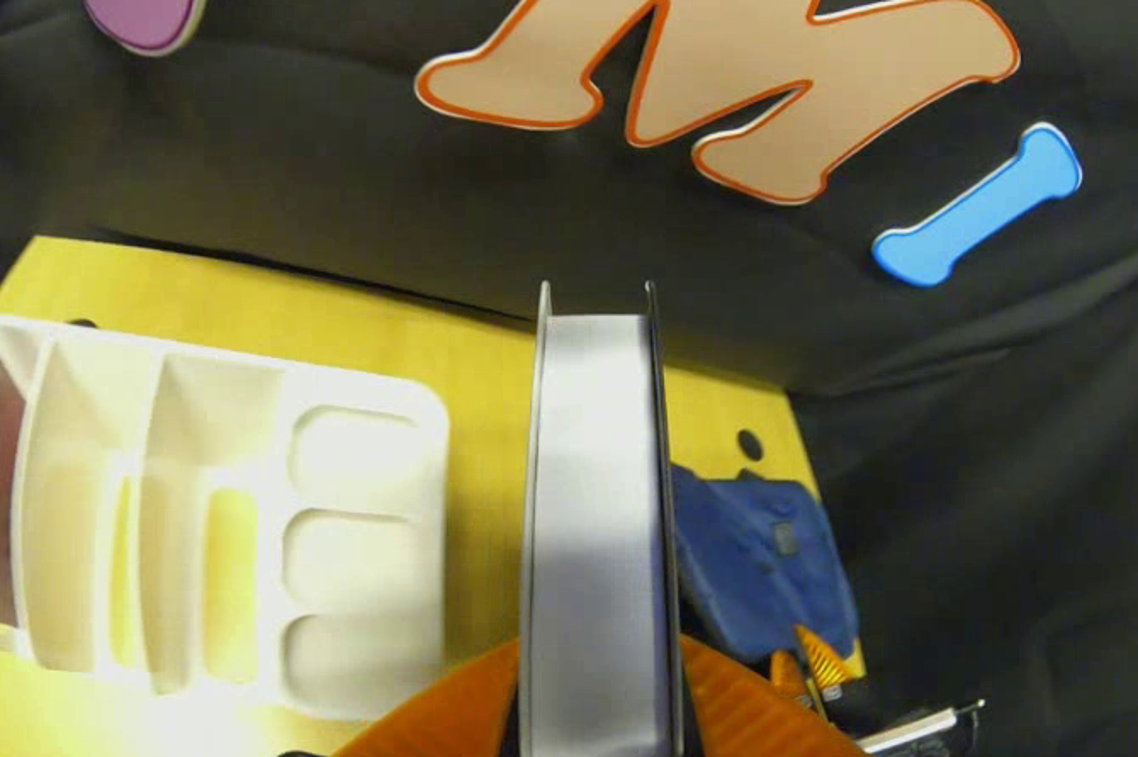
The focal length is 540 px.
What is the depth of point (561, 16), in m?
0.214
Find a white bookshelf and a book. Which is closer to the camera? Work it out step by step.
White bookshelf: pixel (185, 516), depth ≈ 33.5 cm
Book: pixel (600, 599), depth ≈ 10.0 cm
Compare the depths: 10.0 < 33.5
Closer: book
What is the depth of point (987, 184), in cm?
33.6
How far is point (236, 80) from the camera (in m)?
0.208
